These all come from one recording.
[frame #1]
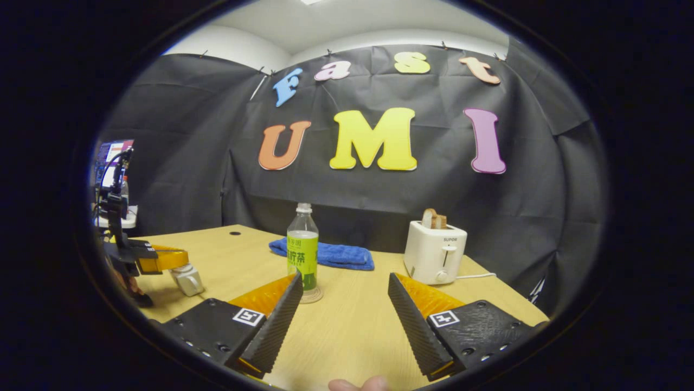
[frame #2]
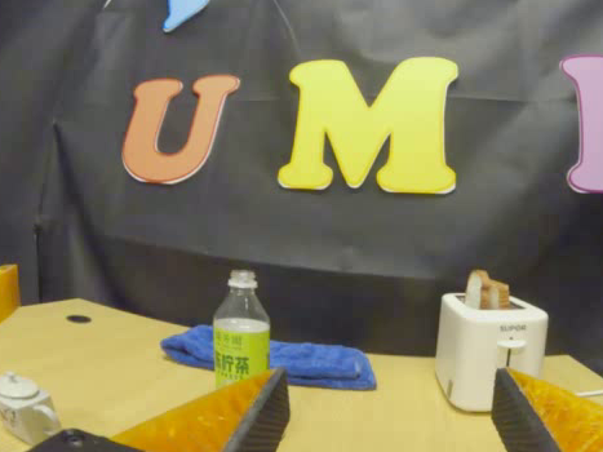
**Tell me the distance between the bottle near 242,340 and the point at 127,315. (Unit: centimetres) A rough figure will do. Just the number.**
66

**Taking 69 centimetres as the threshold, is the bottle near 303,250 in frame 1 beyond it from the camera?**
No.

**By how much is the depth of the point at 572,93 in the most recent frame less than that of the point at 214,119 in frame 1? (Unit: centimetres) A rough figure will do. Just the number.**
24

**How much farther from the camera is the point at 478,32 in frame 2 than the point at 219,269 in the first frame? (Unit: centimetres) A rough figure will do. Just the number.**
40

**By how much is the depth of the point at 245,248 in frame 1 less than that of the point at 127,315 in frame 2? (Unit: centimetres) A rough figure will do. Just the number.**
40

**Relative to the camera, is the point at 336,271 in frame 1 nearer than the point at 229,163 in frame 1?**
Yes.

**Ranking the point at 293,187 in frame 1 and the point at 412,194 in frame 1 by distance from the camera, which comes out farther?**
point at 293,187 in frame 1

